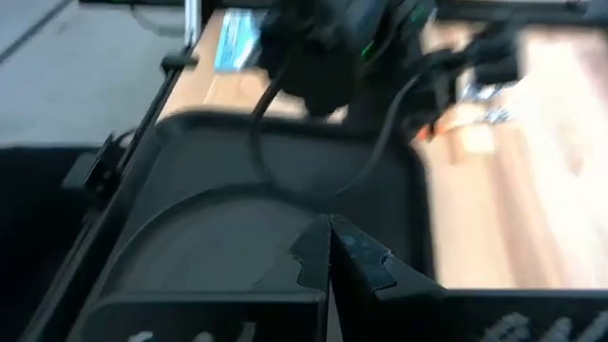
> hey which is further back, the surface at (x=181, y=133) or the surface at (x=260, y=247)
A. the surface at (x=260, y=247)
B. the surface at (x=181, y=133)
B
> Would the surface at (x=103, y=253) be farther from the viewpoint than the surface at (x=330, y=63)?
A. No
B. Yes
B
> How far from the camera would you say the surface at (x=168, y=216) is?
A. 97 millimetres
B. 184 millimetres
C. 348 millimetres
C
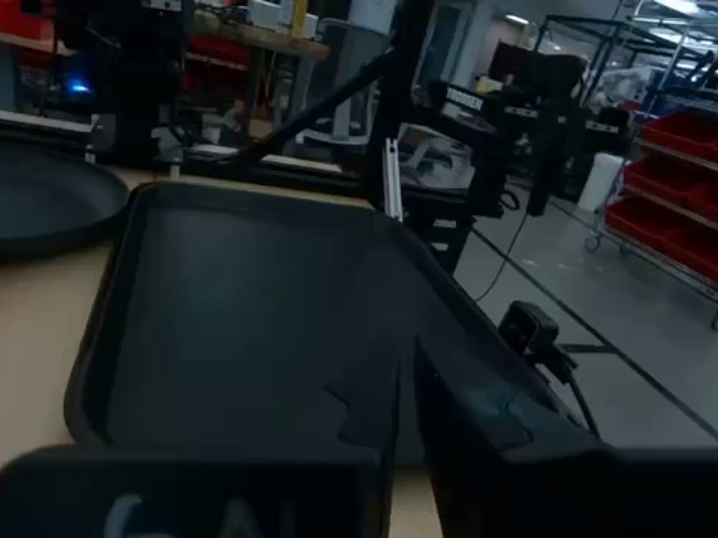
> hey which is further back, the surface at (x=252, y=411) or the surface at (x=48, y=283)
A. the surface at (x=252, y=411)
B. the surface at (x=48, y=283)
B
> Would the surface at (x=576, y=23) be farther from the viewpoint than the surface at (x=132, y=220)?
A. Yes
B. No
A
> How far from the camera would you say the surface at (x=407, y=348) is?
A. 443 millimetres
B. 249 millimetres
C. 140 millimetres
A
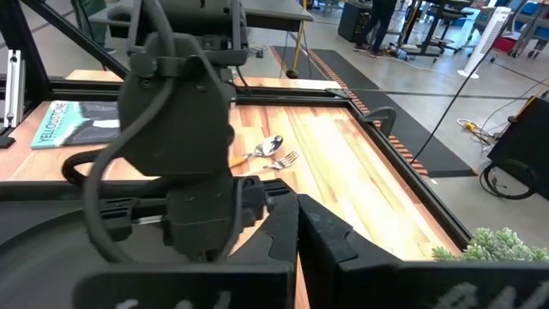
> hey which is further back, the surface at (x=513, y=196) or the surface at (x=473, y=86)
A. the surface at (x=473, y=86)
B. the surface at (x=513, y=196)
A
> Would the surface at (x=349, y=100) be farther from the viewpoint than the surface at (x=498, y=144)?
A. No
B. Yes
A
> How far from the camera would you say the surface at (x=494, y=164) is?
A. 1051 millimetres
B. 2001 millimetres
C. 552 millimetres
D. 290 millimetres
B
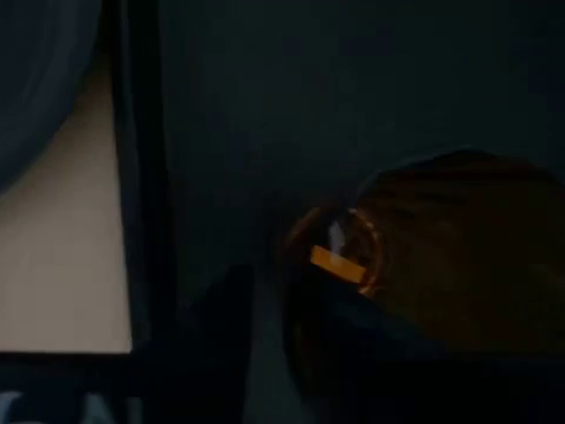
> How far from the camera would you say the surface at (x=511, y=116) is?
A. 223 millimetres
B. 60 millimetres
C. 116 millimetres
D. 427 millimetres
A
